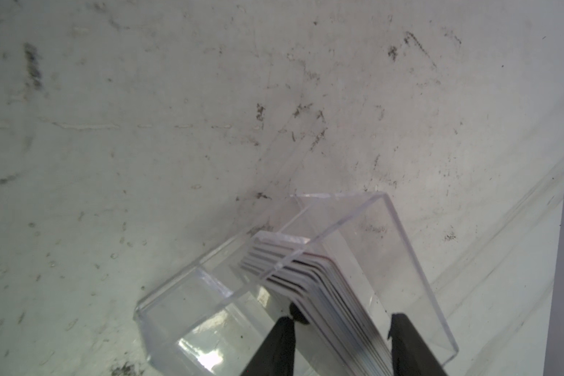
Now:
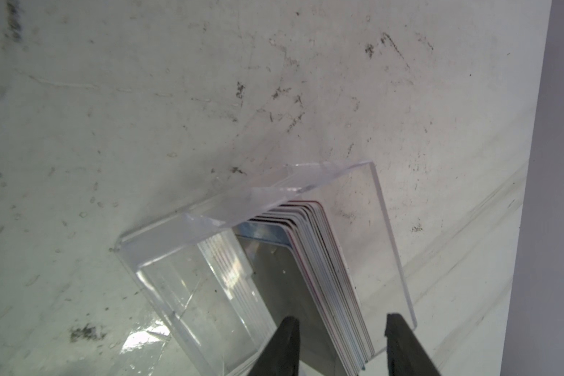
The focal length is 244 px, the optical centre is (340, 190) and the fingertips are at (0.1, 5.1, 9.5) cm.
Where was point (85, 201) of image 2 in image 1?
[115, 242]
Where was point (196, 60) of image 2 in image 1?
[214, 86]
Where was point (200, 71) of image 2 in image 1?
[218, 97]
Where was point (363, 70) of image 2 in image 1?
[386, 75]
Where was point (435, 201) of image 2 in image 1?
[468, 206]
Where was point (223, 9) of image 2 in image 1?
[238, 29]
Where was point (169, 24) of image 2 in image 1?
[185, 51]
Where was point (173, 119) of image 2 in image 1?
[195, 150]
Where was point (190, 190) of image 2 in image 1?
[216, 221]
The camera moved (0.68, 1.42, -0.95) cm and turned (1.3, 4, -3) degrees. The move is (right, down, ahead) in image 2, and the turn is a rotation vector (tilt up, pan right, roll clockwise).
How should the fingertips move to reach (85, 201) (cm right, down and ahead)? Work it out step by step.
In image 1: (115, 242)
Lens distortion: small, but non-square pixels can throw off triangulation
Estimated depth ≈ 11.3 cm
Right of the camera = (x - centre x) * depth / focal length = (85 - 340) * 11.3 / 244 = -11.8 cm
Down from the camera = (y - centre y) * depth / focal length = (201 - 190) * 11.3 / 244 = 0.5 cm
From the fingertips = (right, down, depth) - fingertips = (-11.8, 0.5, 11.3) - (0.1, 5.1, 9.5) = (-11.9, -4.6, 1.8) cm
Between the fingers? no
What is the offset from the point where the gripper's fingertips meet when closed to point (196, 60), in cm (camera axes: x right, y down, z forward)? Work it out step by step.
In image 1: (214, 86)
Lens distortion: small, but non-square pixels can throw off triangulation
Estimated depth ≈ 12.6 cm
Right of the camera ≈ -7.5 cm
Down from the camera ≈ -6.2 cm
From the fingertips = (right, down, depth) - fingertips = (-7.5, -6.2, 12.6) - (0.1, 5.1, 9.5) = (-7.6, -11.3, 3.1) cm
Between the fingers? no
